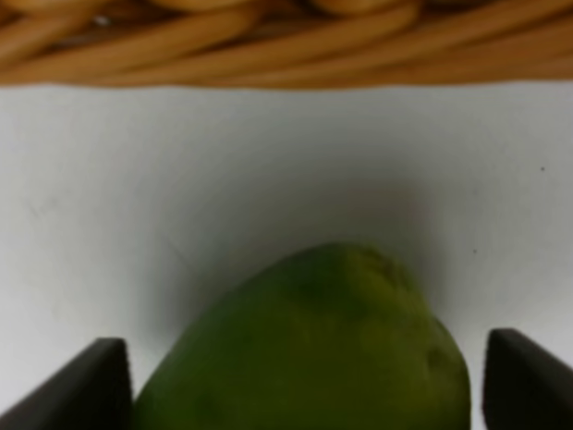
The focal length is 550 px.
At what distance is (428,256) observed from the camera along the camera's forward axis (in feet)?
0.49

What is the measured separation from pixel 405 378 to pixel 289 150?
6.3cm

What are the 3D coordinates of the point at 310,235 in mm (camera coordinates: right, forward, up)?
(6, 144, -5)

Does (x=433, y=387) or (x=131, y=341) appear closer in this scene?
(x=433, y=387)

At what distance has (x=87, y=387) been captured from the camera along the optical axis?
9.8cm

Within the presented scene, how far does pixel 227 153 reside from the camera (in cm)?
13.6

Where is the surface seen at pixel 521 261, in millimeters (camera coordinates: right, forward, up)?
(63, 151, -12)

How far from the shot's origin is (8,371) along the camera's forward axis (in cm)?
14.8

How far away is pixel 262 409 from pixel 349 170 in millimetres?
66

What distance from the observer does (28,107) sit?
12.9cm

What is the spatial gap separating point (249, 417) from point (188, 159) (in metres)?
0.07

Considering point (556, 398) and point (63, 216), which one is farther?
point (63, 216)

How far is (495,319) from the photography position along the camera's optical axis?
0.510ft

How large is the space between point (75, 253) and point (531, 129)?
0.12 meters

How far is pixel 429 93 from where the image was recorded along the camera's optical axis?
0.14 m

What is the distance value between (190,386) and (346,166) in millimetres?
66

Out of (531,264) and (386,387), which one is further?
(531,264)

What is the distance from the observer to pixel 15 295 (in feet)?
0.46

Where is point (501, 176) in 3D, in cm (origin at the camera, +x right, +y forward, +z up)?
(5.5, 14.4, 1.0)

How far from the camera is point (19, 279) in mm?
140
